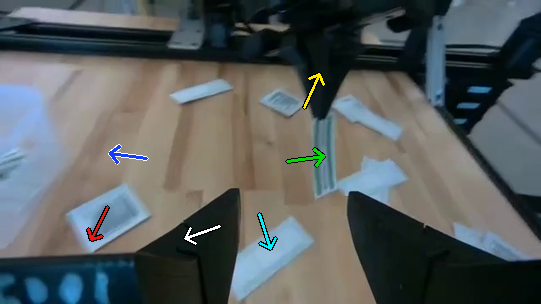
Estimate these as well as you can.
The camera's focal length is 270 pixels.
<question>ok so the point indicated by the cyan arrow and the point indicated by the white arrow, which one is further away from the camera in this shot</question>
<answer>point indicated by the cyan arrow</answer>
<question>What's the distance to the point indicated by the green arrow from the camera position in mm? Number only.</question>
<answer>288</answer>
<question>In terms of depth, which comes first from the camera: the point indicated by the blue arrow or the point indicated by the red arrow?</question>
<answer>point indicated by the red arrow</answer>
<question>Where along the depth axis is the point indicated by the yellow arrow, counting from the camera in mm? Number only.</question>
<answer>256</answer>
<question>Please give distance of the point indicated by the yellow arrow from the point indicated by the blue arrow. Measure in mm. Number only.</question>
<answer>251</answer>
